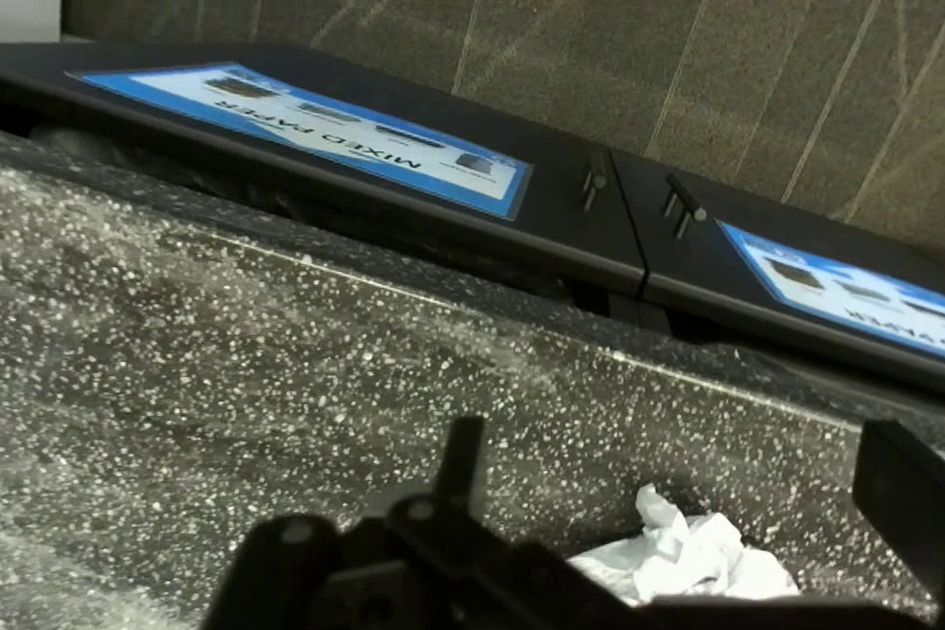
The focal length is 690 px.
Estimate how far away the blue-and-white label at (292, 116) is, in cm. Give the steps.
Actual span ≈ 28.7 cm
Opposite edges: (152, 71), (524, 191)
Span in the image = √((524 − 152)² + (191 − 71)²) = 391 px
Depth = focal length × actual span ÷ span in the image = 690 × 28.7 ÷ 391 = 50.6 cm
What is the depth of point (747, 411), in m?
0.277
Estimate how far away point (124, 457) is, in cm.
30.2
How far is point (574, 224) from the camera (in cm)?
48.9
